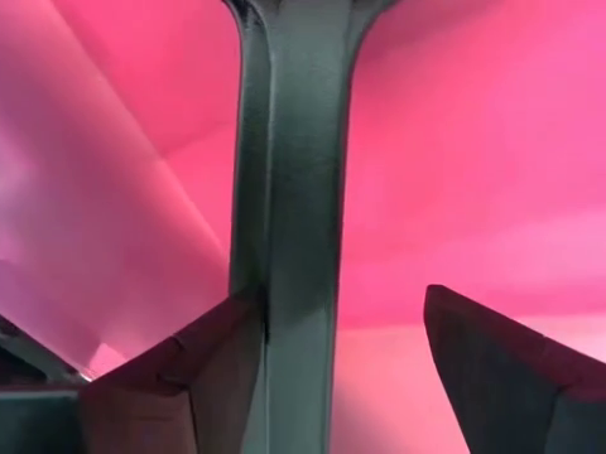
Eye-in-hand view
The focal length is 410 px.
Pixel 280,356 and pixel 577,262: which is further from the camera? Reply in plain English. That's pixel 577,262.
Distance from camera: which is greater, pixel 539,37 or pixel 379,357? Reply in plain English. Looks like pixel 379,357.
What's the camera depth reading for pixel 248,347, in cm? Reply in plain English. Close to 8.7 cm.
How far from the camera would you say pixel 471,24 is, in cm? Reply in plain English. Roughly 9.7 cm.
Report the depth value at pixel 573,61. Report lengths in cm. Reply in plain English. Pixel 573,61 sits about 9.8 cm away.
need distance pixel 248,347 to pixel 280,356
Report lengths in cm. Reply in plain English. approx 2.0 cm
How far apart, point to point, are pixel 539,37 and pixel 577,262, in cm? Reply in plain English. The distance is about 8.3 cm.
